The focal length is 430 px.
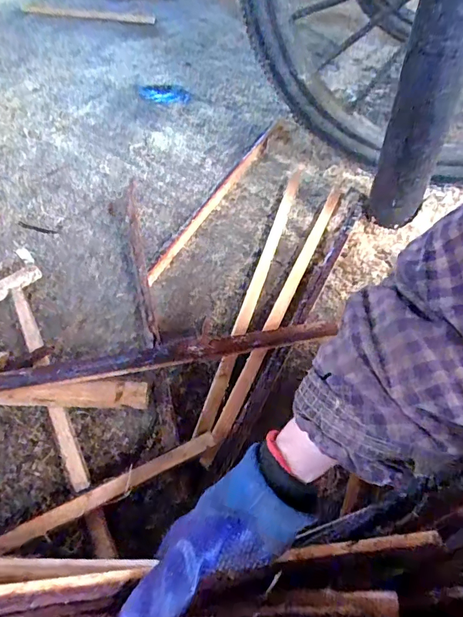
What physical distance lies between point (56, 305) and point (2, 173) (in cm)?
38.8

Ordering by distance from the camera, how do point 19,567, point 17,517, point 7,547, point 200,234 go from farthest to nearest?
point 200,234 > point 17,517 > point 7,547 > point 19,567

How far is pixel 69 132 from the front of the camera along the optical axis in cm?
92.6

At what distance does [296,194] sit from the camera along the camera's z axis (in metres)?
0.773

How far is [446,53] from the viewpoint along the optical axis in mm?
491

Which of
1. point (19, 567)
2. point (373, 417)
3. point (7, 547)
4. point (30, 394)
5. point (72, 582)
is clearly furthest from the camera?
point (30, 394)

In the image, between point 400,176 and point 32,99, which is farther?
point 32,99

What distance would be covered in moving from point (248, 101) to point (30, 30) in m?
0.819

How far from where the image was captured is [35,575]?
0.322m

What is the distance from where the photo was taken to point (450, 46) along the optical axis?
48.6 cm

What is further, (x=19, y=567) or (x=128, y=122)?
(x=128, y=122)

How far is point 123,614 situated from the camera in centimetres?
26.4

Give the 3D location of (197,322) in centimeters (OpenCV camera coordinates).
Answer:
(-4.7, 1.9, 59.7)

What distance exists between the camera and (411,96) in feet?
1.734

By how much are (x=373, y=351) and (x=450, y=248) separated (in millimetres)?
68

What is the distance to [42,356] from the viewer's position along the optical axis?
540mm

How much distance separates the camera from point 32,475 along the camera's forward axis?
463 mm

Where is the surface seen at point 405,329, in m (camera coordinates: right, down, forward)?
(0.092, 0.011, 0.228)

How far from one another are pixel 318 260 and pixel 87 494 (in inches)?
17.85

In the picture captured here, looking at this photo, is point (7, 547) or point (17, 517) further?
point (17, 517)

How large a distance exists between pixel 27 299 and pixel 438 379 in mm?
564

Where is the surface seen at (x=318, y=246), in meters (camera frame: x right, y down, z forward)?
(0.139, -0.099, 0.685)

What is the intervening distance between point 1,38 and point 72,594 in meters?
1.486
